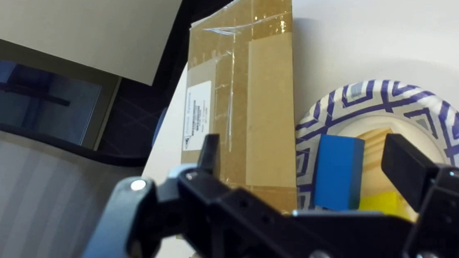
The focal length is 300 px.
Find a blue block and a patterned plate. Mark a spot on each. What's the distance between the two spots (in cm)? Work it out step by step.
Blue block: at (341, 149), depth ≈ 26.2 cm
Patterned plate: at (385, 99), depth ≈ 25.4 cm
Difference in the image plane ≈ 5.4 cm
Depth difference = 26.2 - 25.4 = 0.8 cm
Straight-line distance = √(difference in the image plane² + depth difference²) = √(5.4² + 0.8²) = 5.5 cm
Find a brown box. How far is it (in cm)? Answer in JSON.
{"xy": [238, 106], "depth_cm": 29.1}
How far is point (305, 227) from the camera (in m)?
0.08
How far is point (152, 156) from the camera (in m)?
0.47
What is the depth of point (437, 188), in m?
0.10
